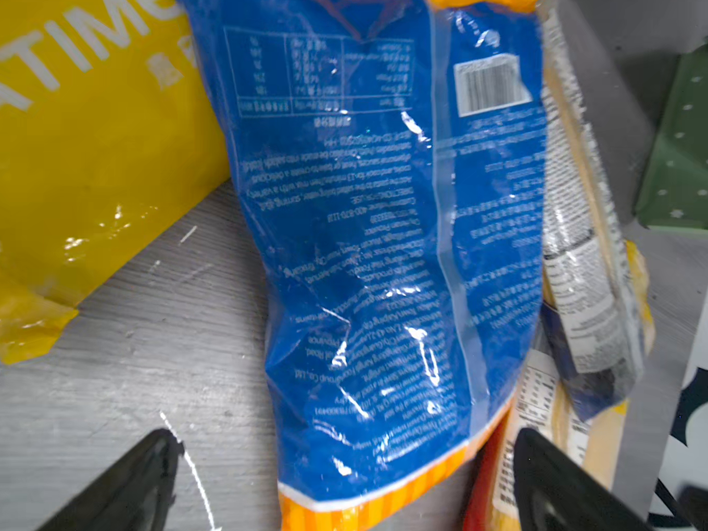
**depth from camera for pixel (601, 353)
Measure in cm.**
24.0 centimeters

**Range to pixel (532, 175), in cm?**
18.4 centimeters

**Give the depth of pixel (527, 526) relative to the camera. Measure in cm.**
9.5 centimeters

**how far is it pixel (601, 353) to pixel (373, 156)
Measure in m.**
0.207 meters

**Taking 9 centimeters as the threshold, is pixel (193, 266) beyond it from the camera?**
Yes

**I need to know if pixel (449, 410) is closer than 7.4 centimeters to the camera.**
No

